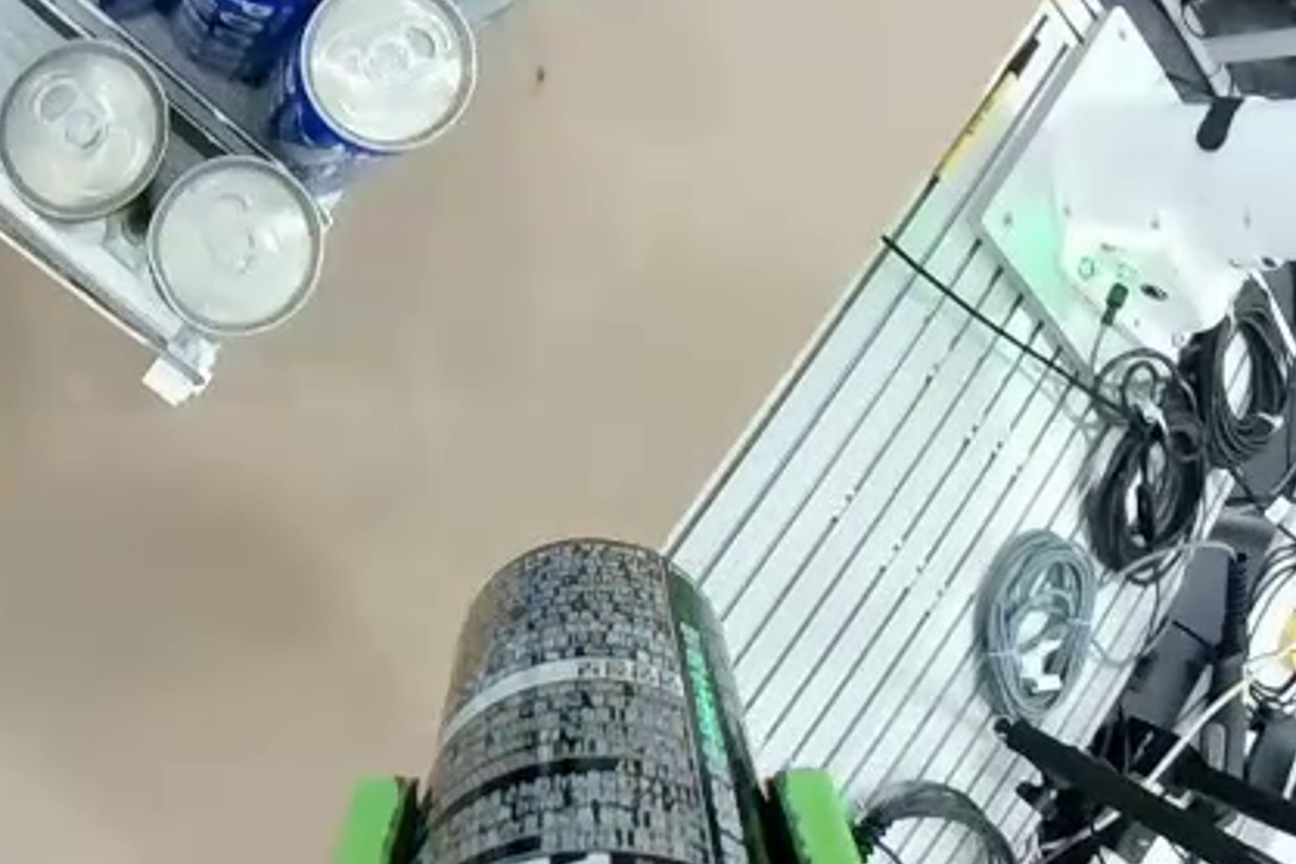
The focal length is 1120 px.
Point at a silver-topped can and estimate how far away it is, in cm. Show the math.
Pixel: (237, 231)
Endpoints: (175, 307), (298, 184)
Apparent span = sqrt((298 - 175)^2 + (307 - 184)^2) = 174 px
True span ≈ 5.1 cm
Distance = focal length * true span / apparent span = 1120 * 5.1 / 174 = 32.8 cm
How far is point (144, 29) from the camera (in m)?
0.380
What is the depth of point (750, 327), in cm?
53.0
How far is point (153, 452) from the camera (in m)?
0.423
